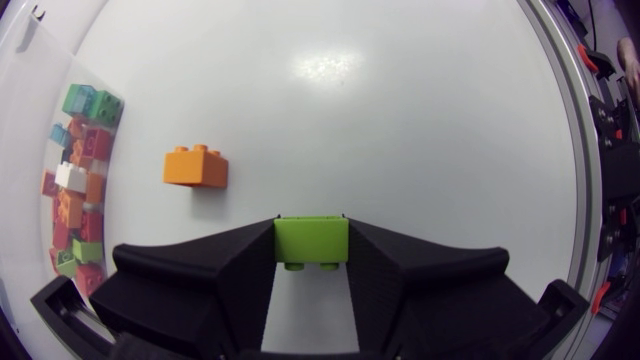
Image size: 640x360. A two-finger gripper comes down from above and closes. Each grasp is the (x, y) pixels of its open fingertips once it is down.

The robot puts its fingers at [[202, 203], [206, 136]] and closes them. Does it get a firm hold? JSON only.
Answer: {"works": true}

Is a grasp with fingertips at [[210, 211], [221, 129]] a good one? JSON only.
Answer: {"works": true}

